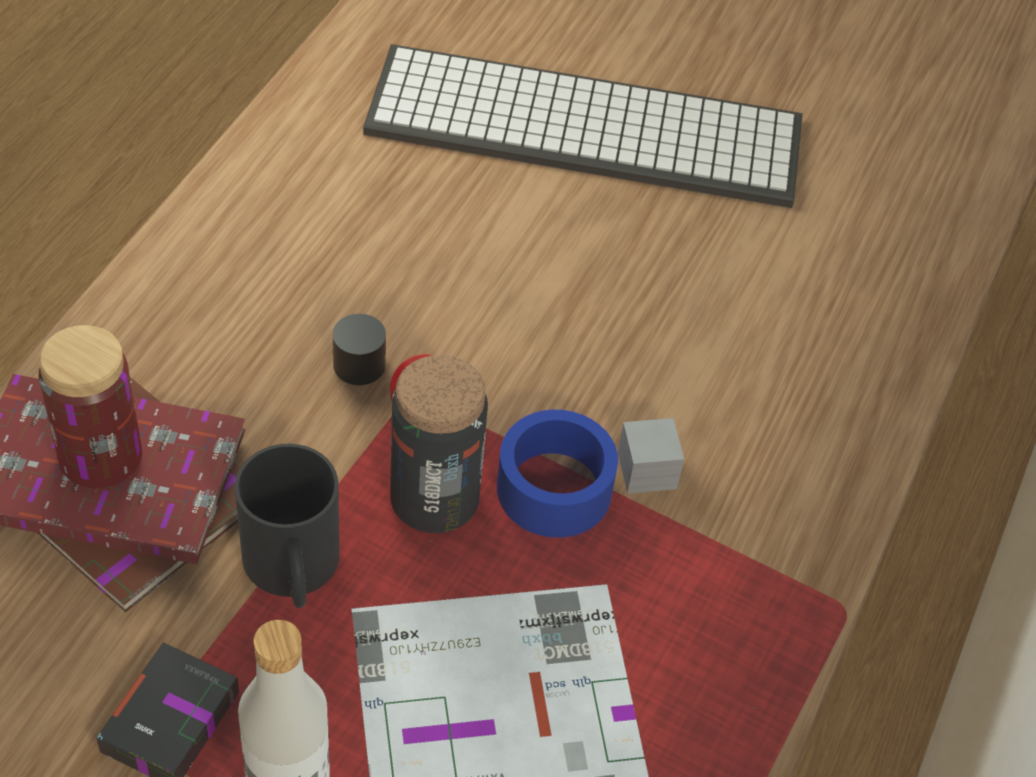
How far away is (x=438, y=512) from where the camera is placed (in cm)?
140.1

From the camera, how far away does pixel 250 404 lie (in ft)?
4.932

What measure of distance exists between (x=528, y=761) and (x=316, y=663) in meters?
0.185

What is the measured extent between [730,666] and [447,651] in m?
0.227

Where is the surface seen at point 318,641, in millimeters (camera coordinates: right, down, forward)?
(-158, 201, 1361)

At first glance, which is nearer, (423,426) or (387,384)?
(423,426)

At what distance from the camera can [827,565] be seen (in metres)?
1.441

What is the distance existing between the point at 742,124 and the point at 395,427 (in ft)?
1.954

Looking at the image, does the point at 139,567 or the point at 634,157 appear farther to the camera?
the point at 634,157

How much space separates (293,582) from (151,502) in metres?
0.165

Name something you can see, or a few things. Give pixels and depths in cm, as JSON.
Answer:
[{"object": "jar", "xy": [90, 406], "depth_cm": 131.4}, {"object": "bottle", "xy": [283, 710], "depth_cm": 113.3}]

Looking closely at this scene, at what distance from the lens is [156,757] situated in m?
1.263

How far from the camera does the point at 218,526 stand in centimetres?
140.8

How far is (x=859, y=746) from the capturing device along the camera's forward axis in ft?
6.740

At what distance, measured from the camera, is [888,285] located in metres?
1.646

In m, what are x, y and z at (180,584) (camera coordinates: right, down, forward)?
(-0.272, 0.158, 1.385)

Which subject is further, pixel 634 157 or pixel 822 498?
pixel 634 157

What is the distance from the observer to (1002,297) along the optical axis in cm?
252.9
